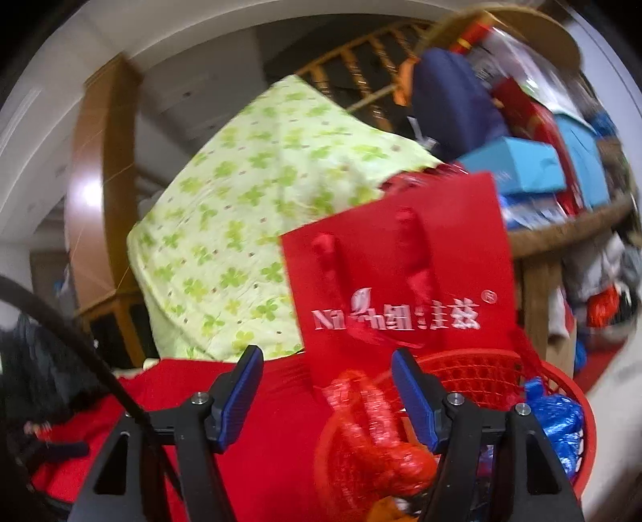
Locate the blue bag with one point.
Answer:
[558,422]

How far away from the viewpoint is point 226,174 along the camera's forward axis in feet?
3.46

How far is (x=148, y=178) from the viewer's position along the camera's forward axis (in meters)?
2.85

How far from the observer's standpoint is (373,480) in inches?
6.60

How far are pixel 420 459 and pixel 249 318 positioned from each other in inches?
35.91

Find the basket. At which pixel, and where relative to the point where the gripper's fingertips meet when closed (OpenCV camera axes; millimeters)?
[482,370], offset (175, 61, 96)

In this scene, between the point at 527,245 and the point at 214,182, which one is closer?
the point at 527,245

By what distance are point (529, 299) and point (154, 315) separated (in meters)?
1.44

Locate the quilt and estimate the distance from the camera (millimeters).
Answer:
[249,209], 1056 millimeters

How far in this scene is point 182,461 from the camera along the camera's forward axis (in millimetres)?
46

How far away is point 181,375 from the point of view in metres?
0.68

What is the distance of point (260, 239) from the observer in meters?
1.06

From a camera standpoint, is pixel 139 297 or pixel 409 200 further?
pixel 139 297

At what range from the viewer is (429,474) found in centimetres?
15.3

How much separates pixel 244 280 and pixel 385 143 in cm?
78.7

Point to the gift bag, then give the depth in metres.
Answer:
(401, 261), 0.278 metres

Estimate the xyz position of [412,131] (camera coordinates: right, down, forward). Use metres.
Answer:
(0.491, -0.851, 1.140)

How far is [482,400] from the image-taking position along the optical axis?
224 millimetres

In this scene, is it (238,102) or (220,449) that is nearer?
(220,449)

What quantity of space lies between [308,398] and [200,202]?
1.04 m

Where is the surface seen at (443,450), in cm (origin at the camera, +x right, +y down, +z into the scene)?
(3.8, 5.4, 6.0)

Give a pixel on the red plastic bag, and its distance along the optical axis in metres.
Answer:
(373, 434), 0.185 metres
